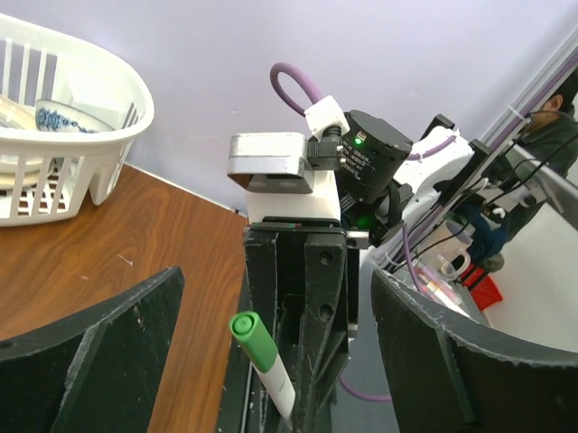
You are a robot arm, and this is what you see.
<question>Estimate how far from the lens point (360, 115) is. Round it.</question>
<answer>27 cm.</answer>
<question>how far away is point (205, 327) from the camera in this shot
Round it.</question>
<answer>48 cm.</answer>
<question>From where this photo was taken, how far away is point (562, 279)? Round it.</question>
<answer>227 cm.</answer>
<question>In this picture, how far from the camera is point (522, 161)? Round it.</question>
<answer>76 cm.</answer>
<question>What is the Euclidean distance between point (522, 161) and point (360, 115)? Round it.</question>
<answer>67 cm.</answer>
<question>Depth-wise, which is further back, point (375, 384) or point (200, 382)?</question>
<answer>Point (375, 384).</answer>
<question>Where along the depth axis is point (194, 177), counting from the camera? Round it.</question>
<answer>75 cm.</answer>
